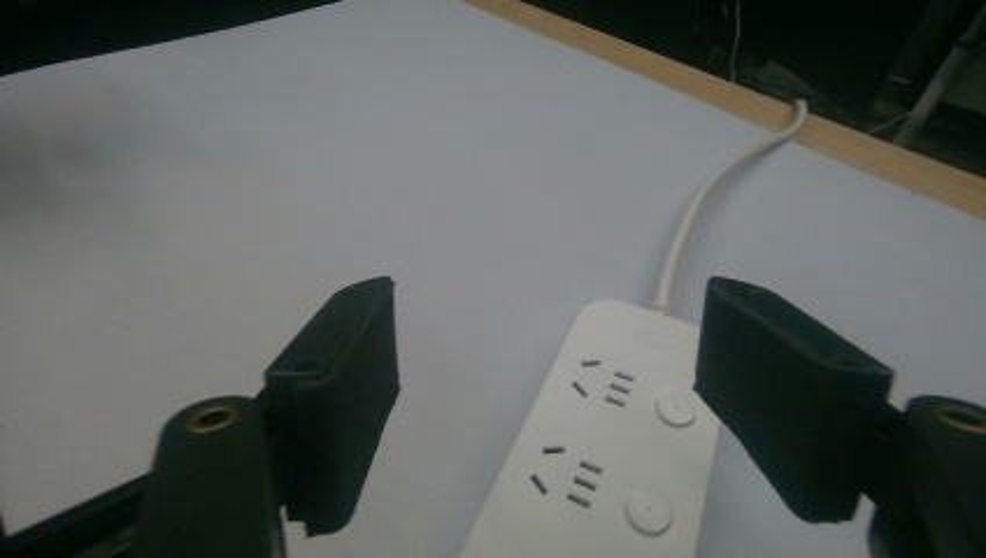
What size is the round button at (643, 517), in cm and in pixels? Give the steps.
Real span ≈ 1.3 cm
Opposite edges: (634, 527), (662, 499)
Span in pixels = √((662 − 634)² + (527 − 499)²) = 40 px
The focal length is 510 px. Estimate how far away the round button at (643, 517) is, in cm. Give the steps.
Depth = focal length × real span ÷ span in pixels = 510 × 1.3 ÷ 40 = 16.6 cm
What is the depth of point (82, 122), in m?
0.399
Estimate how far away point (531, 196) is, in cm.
33.7
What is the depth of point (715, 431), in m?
0.186
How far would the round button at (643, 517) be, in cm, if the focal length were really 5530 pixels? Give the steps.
Depth = focal length × real span ÷ span in pixels = 5530 × 1.3 ÷ 40 = 179.7 cm
